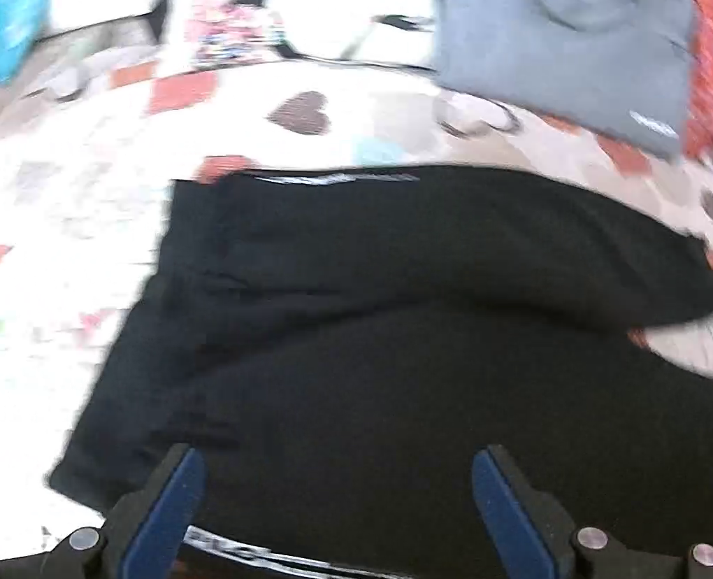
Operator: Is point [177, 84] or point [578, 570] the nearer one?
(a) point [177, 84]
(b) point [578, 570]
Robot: (b)
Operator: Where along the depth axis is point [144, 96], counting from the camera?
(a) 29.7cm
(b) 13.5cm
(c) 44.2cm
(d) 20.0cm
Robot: (c)
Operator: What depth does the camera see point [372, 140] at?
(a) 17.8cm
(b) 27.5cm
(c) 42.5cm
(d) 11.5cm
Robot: (c)
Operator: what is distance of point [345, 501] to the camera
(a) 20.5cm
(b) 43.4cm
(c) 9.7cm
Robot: (a)
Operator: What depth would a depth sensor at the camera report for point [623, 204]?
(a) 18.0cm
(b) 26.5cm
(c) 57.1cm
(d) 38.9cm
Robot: (d)
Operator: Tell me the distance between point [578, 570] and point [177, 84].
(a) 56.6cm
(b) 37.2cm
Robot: (a)
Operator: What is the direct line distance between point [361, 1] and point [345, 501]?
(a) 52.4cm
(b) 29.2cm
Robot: (a)
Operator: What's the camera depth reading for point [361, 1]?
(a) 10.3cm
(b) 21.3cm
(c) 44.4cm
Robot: (c)
